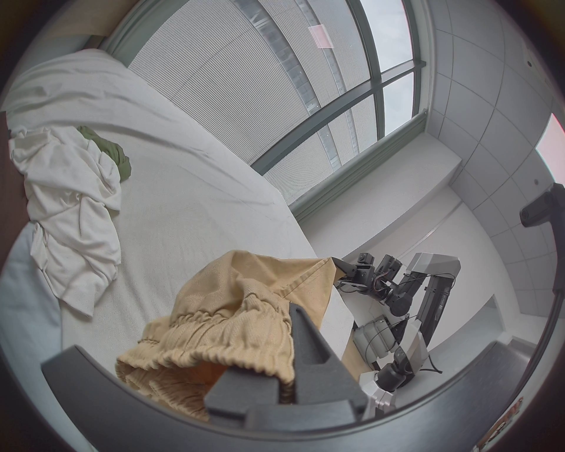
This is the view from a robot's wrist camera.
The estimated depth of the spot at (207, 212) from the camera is 0.41 m.
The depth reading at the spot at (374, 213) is 1.89 m.
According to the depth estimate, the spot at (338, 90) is 1.13 m from the camera.
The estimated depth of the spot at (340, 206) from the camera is 2.11 m.
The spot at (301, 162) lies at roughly 1.58 m from the camera.
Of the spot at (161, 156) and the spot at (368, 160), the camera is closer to the spot at (161, 156).
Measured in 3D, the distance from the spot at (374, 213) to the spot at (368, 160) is 0.72 m.
